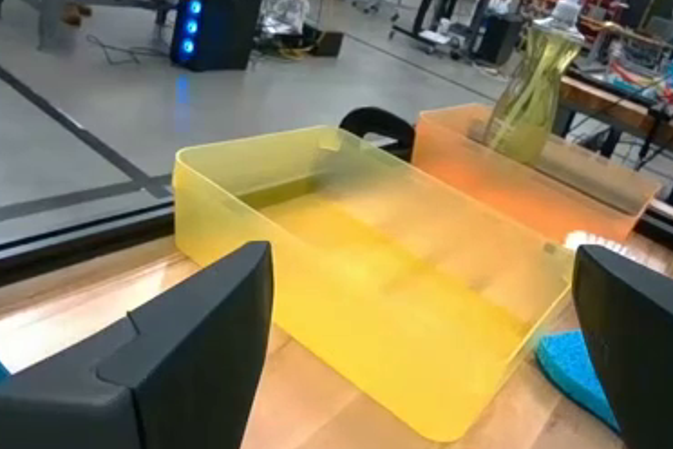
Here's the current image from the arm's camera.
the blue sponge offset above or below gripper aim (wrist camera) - down 0.20 meters
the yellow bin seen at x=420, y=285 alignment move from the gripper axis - right 0.02 meters; down 0.18 meters
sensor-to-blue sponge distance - 0.39 meters
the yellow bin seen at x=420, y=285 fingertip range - 0.36 meters
